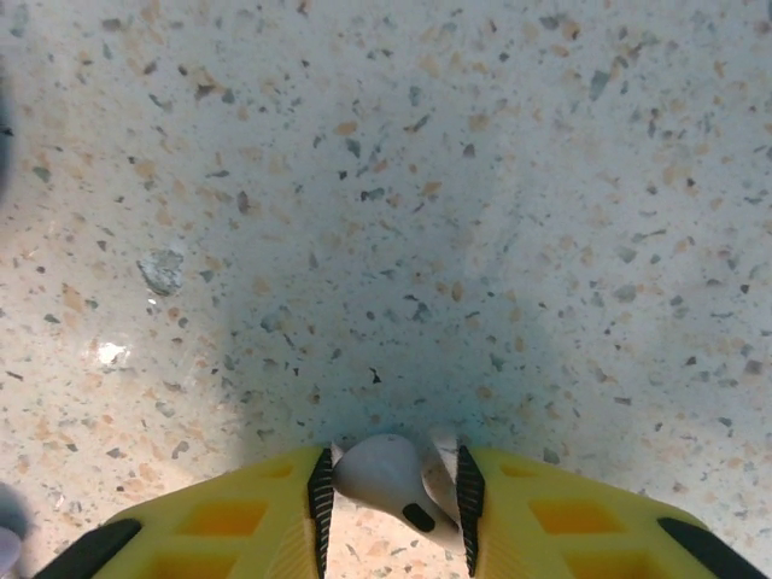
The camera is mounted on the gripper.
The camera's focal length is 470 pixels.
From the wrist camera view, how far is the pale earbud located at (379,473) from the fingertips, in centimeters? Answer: Right now, the pale earbud located at (379,473) is 0.9 cm from the gripper tips.
